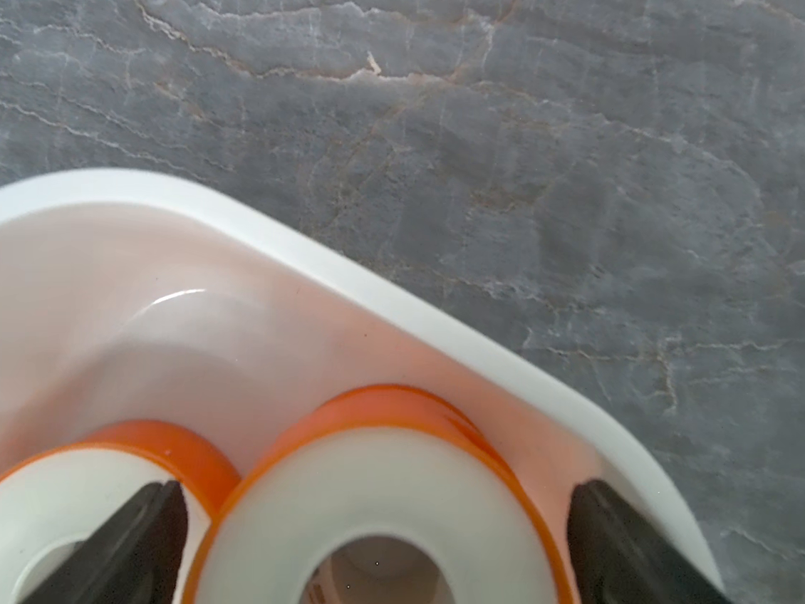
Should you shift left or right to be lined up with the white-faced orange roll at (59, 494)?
left

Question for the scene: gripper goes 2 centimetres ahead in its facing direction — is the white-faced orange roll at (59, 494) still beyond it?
no

